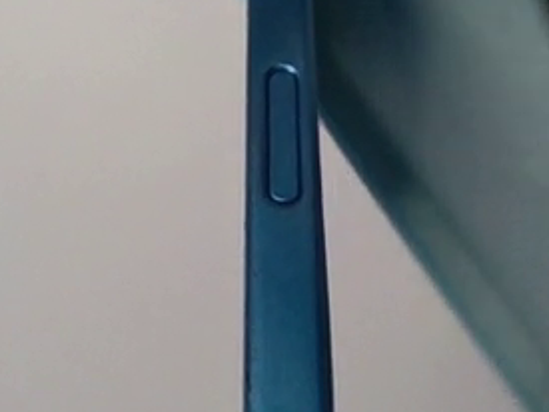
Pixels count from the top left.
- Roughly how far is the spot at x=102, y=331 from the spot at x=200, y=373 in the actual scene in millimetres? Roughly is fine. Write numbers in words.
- Fifty-six millimetres
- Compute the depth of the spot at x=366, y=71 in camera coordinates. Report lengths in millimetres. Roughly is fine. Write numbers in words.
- One hundred fifty-one millimetres
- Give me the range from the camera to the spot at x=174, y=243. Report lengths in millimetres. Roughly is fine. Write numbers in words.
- Four hundred thirty-six millimetres
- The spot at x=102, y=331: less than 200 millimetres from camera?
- No
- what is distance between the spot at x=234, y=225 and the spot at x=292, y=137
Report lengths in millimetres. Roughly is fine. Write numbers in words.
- Three hundred thirty-five millimetres
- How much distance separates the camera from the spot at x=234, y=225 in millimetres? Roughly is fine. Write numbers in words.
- Four hundred twenty-eight millimetres
